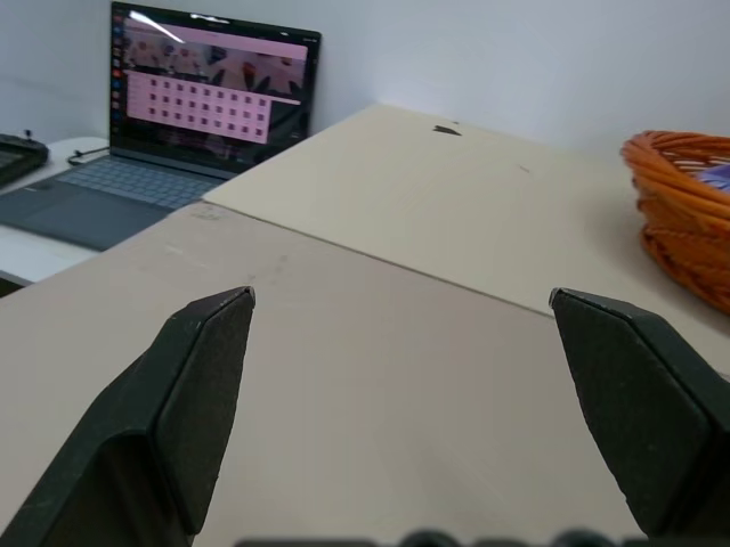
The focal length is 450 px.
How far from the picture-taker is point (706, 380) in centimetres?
6.5

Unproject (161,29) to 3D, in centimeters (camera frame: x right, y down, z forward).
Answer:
(-29.9, -36.3, 65.7)

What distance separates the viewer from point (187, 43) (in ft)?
2.16

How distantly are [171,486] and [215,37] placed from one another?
0.72 metres

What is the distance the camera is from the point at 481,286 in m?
0.29

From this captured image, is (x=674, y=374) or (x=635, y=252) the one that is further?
(x=635, y=252)

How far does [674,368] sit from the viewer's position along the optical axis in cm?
6.7

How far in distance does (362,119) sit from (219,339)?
1.783ft

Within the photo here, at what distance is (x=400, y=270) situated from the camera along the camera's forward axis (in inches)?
11.40

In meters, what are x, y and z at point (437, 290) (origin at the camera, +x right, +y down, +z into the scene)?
(0.044, 0.009, 0.278)

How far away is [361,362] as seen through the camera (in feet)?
0.71

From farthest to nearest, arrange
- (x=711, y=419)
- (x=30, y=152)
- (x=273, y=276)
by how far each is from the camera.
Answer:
(x=30, y=152) > (x=273, y=276) > (x=711, y=419)

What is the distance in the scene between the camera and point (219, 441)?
0.261 ft

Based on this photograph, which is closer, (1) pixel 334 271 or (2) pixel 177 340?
(2) pixel 177 340

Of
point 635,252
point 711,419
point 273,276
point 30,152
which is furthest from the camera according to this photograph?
point 30,152

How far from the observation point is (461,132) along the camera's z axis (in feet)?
1.93

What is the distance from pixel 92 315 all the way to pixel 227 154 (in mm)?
525

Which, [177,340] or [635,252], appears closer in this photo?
[177,340]

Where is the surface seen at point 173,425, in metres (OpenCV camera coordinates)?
(-0.027, 0.021, 0.063)

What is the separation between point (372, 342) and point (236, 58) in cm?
57.8

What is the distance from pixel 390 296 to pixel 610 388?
188 mm

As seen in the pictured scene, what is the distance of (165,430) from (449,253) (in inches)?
10.73

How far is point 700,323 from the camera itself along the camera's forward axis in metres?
0.28
